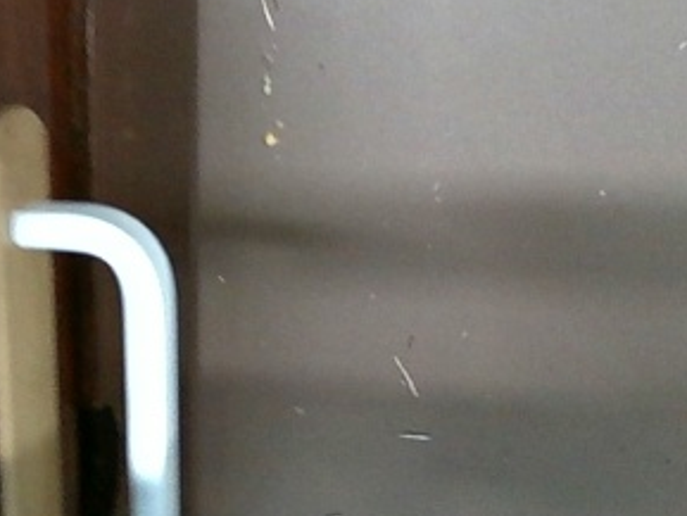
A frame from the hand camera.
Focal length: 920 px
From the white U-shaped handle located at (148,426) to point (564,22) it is 20.3 centimeters.
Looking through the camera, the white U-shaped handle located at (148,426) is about 19.1 centimeters away.
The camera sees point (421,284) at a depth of 34.2 centimeters.
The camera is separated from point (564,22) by 31.5 centimeters.
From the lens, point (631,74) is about 31.8 centimeters away.
